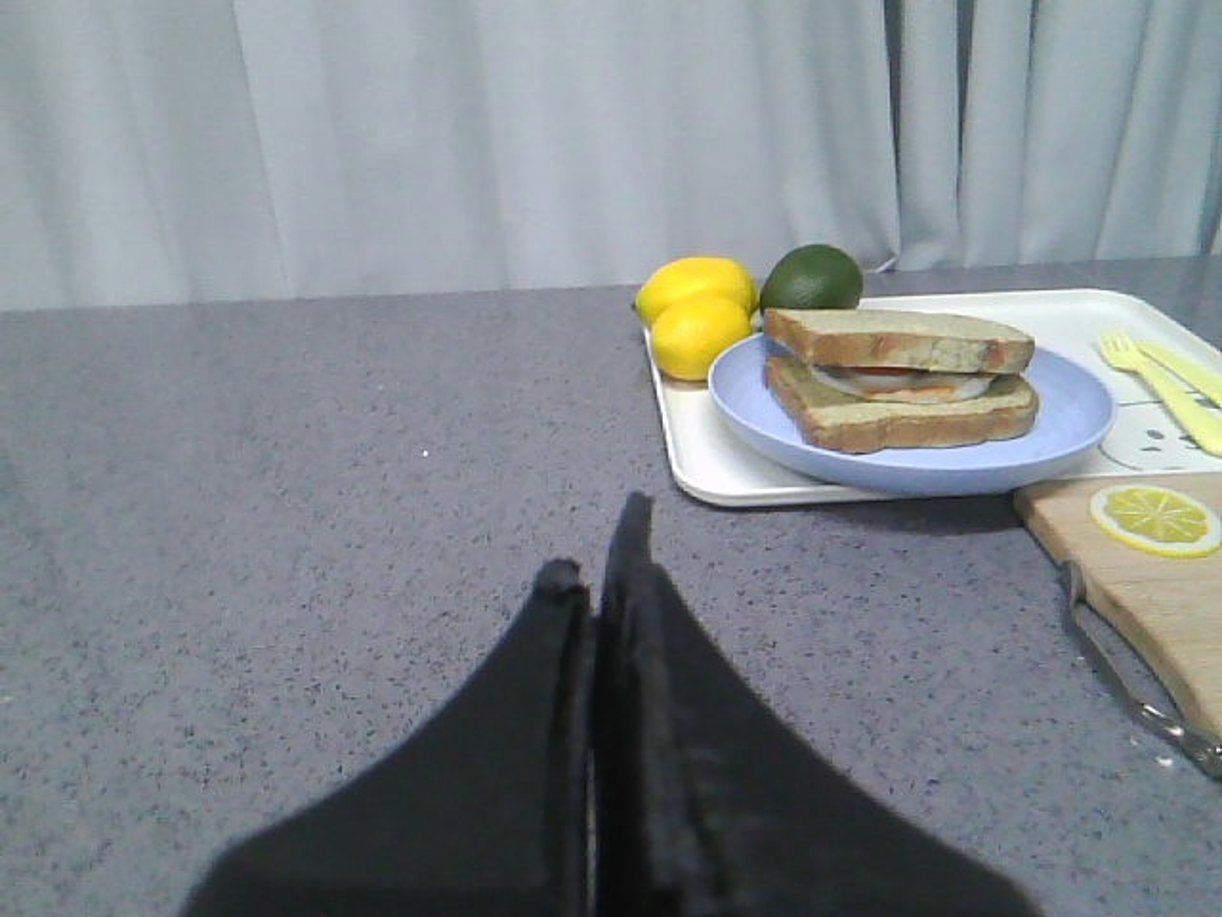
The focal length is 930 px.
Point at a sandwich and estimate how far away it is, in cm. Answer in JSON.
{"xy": [867, 381], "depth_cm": 54.2}
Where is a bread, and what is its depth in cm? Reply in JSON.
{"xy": [837, 421], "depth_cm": 51.7}
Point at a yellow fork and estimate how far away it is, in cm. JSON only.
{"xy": [1117, 348], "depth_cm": 65.3}
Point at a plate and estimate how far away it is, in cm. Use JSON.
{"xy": [1075, 419], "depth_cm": 53.6}
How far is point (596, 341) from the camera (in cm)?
71.2
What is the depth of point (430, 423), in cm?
60.2
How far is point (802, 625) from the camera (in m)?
0.423
